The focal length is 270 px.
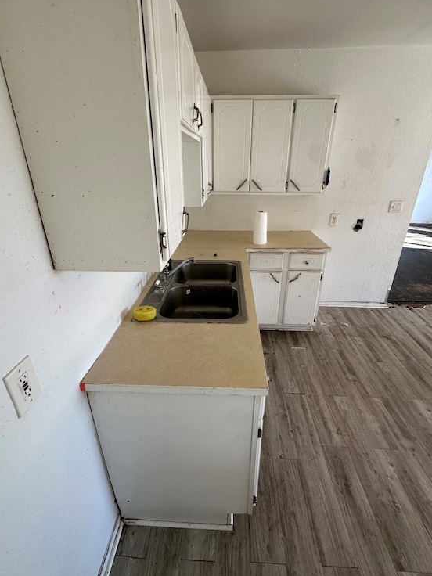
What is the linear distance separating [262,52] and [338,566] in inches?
131

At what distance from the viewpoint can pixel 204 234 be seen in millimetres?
2692

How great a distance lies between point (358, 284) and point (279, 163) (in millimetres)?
1646

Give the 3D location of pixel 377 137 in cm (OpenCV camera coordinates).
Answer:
(150, -140, 240)

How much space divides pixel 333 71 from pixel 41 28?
98.5 inches

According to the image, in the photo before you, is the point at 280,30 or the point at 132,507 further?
the point at 280,30

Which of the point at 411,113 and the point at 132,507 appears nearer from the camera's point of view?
the point at 132,507

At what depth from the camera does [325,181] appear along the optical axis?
2.36 metres

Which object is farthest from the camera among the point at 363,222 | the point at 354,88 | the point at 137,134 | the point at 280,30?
the point at 363,222

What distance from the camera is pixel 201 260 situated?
202 centimetres

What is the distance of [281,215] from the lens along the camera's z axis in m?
2.70

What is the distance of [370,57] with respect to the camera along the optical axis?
214 cm

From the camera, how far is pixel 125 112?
0.62m

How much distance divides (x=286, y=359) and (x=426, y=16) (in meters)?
2.57

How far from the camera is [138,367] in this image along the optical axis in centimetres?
103

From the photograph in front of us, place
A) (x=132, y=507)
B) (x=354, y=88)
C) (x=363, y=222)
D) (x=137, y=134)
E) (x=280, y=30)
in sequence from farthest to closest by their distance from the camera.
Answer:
(x=363, y=222), (x=354, y=88), (x=280, y=30), (x=132, y=507), (x=137, y=134)

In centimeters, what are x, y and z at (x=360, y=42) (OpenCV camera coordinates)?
(115, -195, 201)

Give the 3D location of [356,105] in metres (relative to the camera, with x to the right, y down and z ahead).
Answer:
(1.25, -1.64, 2.29)

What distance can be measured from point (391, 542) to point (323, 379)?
37.6 inches

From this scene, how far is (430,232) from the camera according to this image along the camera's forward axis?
20.3ft

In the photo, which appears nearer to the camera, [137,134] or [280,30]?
[137,134]

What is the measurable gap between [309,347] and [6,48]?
253 centimetres

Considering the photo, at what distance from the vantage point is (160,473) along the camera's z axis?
1154 mm
